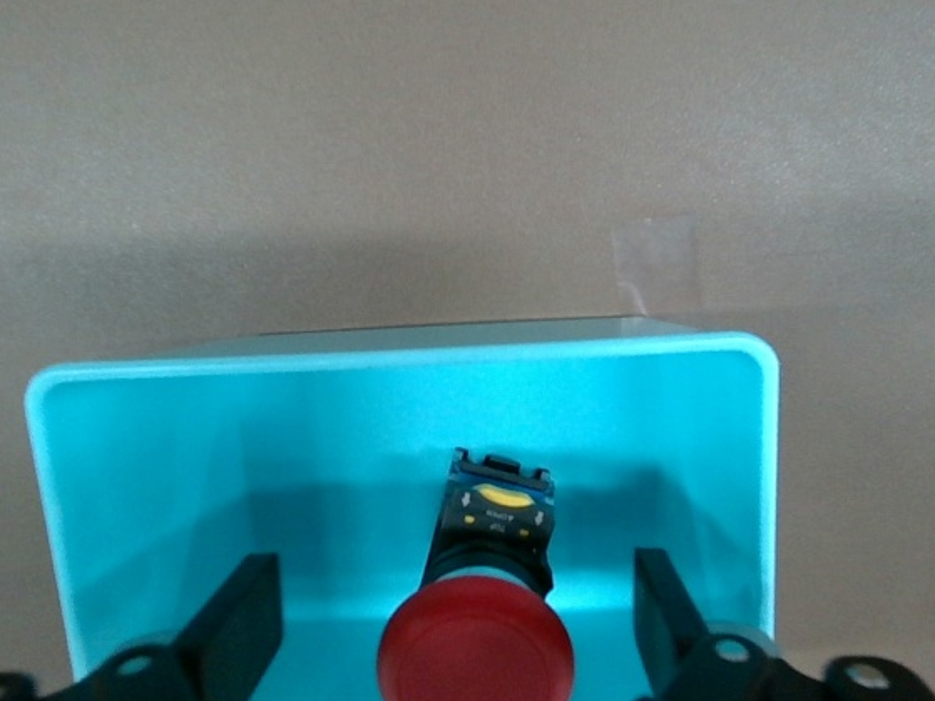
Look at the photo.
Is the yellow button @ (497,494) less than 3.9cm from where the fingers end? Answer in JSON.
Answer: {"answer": true}
